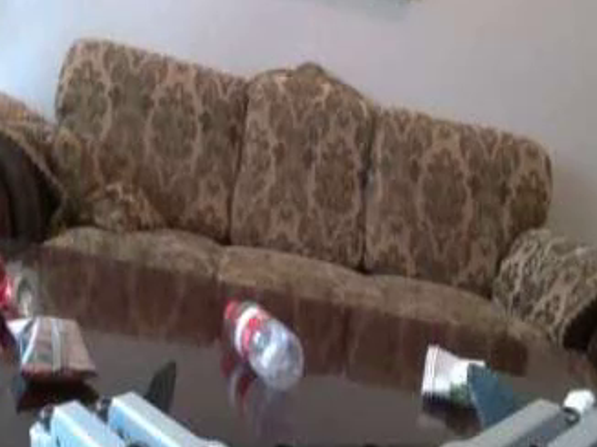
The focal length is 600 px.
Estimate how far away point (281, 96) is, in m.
2.43
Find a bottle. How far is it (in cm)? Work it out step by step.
Pixel: (264, 341)
Endpoints: (245, 360), (280, 325)
Span in the image = sqrt((280 - 245)**2 + (360 - 325)**2) = 49 px
Actual span ~ 7.3 cm
Depth = focal length * actual span / span in the image = 600 * 7.3 / 49 = 89.4 cm
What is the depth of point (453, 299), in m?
2.08
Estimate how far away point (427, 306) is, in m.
1.90
